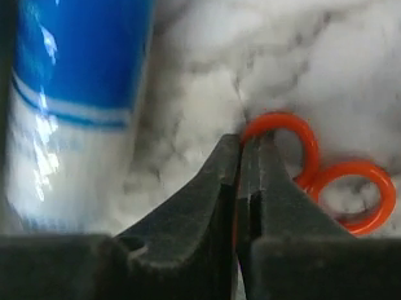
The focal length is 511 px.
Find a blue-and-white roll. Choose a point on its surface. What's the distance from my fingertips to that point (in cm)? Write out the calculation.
Where the fingertips would meet: at (245, 143), depth: about 14.9 cm
Blue-and-white roll: at (79, 66), depth: about 11.5 cm
Forward = object depth - fingertip depth = 11.5 - 14.9 = -3.4 cm
Right of the fingertips: about -3.6 cm
Down from the fingertips: about -2.2 cm
Distance = sqrt(forward^2 + right^2 + down^2) = sqrt((-3.4)^2 + (-3.6)^2 + (-2.2)^2) = 5.4 cm
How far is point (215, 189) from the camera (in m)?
0.10
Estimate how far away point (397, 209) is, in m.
0.15
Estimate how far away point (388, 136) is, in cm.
14.2
